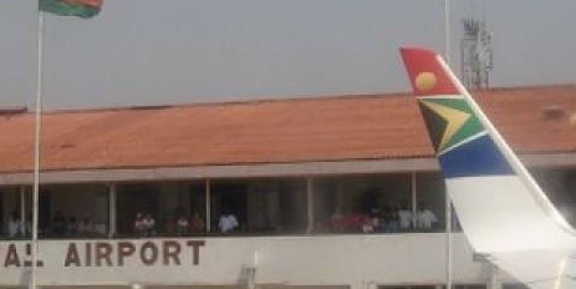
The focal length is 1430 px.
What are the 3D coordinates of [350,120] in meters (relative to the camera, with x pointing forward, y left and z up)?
(30.67, -1.33, 0.52)

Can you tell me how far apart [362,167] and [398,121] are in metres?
3.29

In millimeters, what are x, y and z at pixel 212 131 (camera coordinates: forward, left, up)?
(31297, 1657, 286)

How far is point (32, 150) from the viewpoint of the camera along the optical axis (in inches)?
1243

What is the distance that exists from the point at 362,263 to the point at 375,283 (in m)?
0.42

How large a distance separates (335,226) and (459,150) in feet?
52.7

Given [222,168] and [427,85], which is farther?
[222,168]

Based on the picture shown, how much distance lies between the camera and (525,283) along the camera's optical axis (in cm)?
990

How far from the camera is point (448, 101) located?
1219 centimetres

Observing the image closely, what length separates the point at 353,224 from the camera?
27160 millimetres

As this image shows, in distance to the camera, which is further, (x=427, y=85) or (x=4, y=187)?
(x=4, y=187)

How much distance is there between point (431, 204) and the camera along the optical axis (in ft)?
90.3

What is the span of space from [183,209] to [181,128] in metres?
2.73

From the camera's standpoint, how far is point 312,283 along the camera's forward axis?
26.1m

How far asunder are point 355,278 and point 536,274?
15.7m

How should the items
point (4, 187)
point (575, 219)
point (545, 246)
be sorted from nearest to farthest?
point (545, 246) → point (575, 219) → point (4, 187)

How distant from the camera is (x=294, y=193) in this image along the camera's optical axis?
29.2 m

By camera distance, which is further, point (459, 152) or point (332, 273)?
point (332, 273)

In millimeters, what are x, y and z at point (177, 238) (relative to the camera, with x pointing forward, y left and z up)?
(27224, 2097, -1776)

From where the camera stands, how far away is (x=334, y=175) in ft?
88.4

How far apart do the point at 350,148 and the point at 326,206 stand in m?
1.68

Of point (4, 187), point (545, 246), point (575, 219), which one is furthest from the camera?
point (4, 187)

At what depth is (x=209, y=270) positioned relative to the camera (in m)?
26.9
